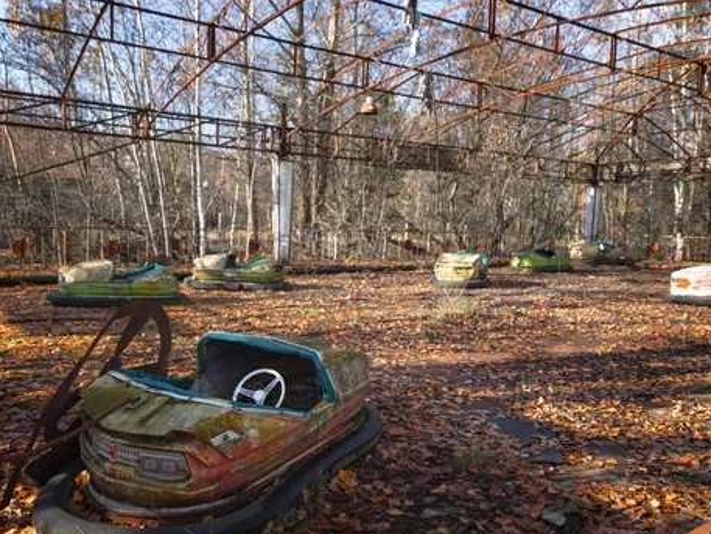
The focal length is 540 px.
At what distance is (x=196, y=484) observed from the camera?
206 cm

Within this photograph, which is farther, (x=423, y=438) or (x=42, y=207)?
(x=42, y=207)

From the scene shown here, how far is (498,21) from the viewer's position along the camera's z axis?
20059mm

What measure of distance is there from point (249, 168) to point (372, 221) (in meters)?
4.89

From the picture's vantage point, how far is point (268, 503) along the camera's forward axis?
228 cm

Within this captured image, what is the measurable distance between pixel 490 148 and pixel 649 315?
35.8 ft

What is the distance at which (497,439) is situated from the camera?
362cm

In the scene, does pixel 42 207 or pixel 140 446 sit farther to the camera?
pixel 42 207

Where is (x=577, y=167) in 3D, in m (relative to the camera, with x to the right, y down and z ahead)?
(8.29, -3.71, 20.59)

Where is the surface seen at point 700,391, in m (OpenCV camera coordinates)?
(2.98, 1.08, 4.73)

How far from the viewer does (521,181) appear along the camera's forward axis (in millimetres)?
19305

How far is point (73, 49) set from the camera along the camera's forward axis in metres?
16.0

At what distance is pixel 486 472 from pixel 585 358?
10.6ft

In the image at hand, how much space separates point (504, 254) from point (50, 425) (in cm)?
1879

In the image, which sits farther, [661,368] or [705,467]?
[661,368]

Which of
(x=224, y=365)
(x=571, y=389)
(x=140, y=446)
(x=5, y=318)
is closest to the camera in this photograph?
(x=140, y=446)

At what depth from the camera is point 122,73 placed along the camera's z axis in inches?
600

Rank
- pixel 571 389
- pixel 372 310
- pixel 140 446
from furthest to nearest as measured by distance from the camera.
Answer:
pixel 372 310, pixel 571 389, pixel 140 446

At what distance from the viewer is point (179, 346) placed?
18.7ft

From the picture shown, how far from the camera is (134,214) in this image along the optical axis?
19.3 metres

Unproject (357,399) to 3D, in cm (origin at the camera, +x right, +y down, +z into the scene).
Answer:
(1, 77, 312)

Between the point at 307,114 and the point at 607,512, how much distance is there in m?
17.7

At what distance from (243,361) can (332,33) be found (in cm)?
1640
